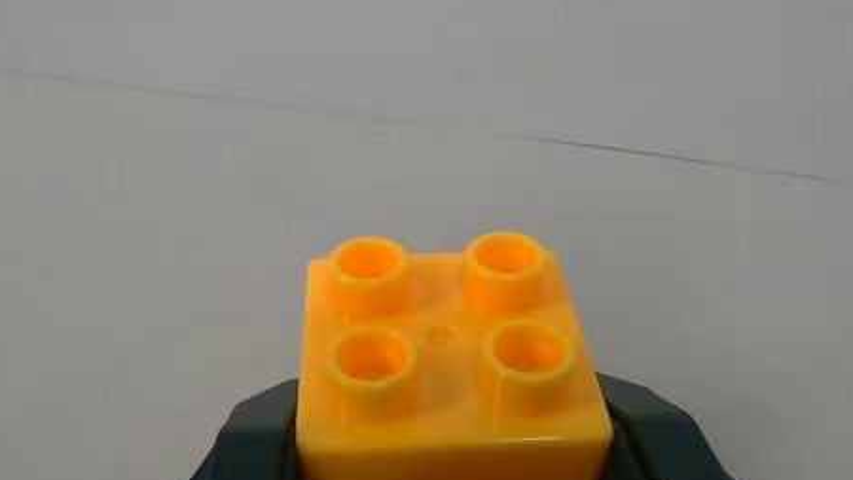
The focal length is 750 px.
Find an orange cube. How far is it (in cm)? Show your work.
Pixel: (453, 427)
Edge pixels: (296, 435), (609, 426)
Apparent size = √((609 - 296)² + (435 - 426)²) = 313 px
Real size ≈ 3.1 cm
Distance from the camera = focal length · real size / apparent size = 750 · 3.1 / 313 = 7.4 cm
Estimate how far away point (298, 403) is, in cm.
7.7
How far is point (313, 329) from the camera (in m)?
0.085
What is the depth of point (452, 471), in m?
0.074
